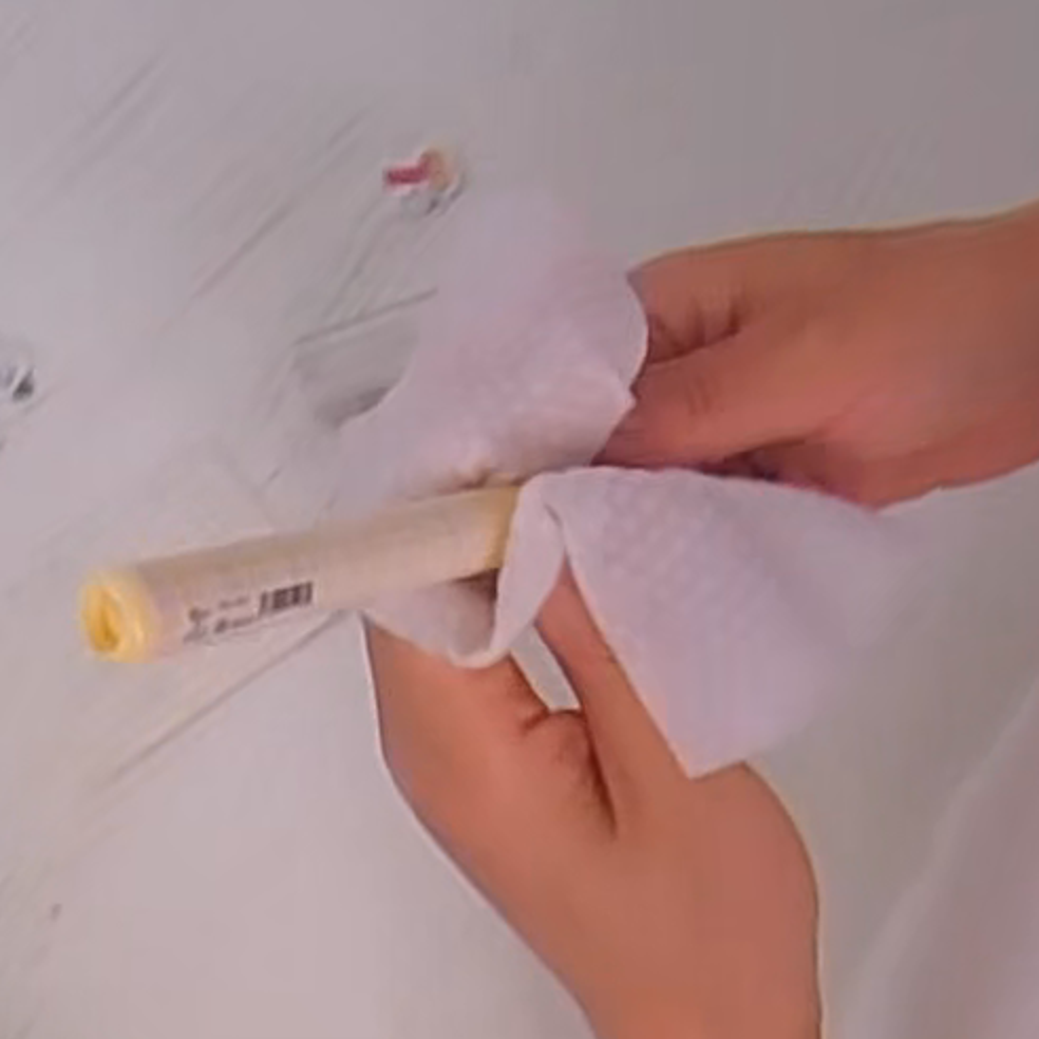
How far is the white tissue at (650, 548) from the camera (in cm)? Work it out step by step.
Edge pixels: (418, 327), (820, 715)
True size ~ 8.5 cm
Size in pixels = sqrt((820 - 418)**2 + (715 - 327)**2) = 559 px
Focal length ~ 1510 px
Depth = focal length * true size / size in pixels = 1510 * 8.5 / 559 = 23.0 cm
